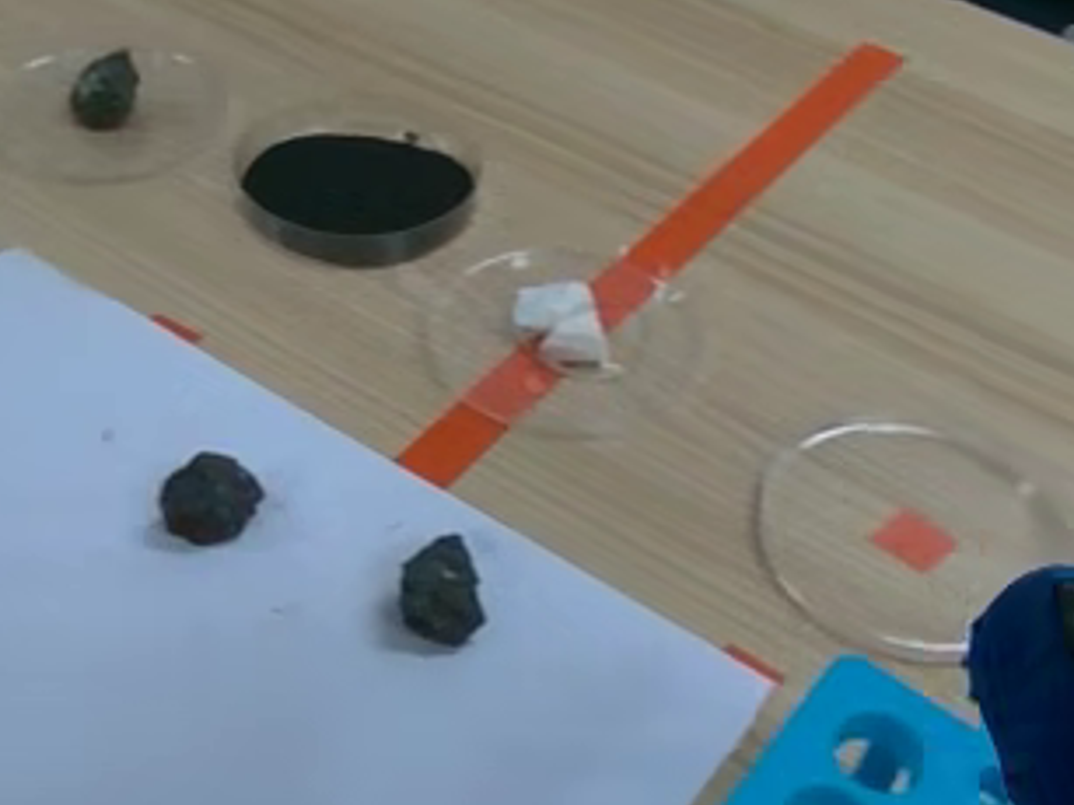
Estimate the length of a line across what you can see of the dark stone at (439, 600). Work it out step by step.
Physical span ≈ 2.8 cm
Opposite edges: (430, 546), (448, 646)
Span in the image = sqrt((448 - 430)^2 + (646 - 546)^2) = 102 px
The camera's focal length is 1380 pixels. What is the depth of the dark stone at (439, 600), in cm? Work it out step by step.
Distance = focal length * physical span / span in the image = 1380 * 2.8 / 102 = 37.9 cm
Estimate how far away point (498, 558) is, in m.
0.398
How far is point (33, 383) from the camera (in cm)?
42.8
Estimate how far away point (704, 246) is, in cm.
49.6
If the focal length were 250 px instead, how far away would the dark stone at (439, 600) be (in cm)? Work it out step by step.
Distance = focal length * physical span / span in the image = 250 * 2.8 / 102 = 6.9 cm
